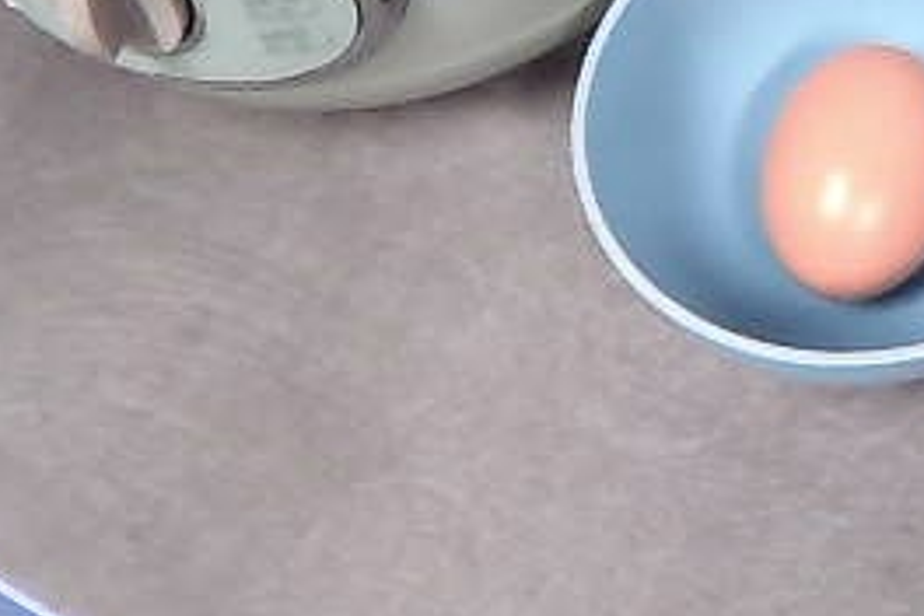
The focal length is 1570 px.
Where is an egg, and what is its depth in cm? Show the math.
Position in the image: (866, 141)
Edge pixels: (806, 285), (919, 59)
Apparent size = √((919 − 806)² + (285 − 59)²) = 253 px
Actual size ≈ 5.5 cm
Distance = focal length × actual size ÷ apparent size = 1570 × 5.5 ÷ 253 = 34.1 cm
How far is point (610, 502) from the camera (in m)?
0.38
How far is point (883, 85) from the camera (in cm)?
34.8
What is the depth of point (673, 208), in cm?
37.0
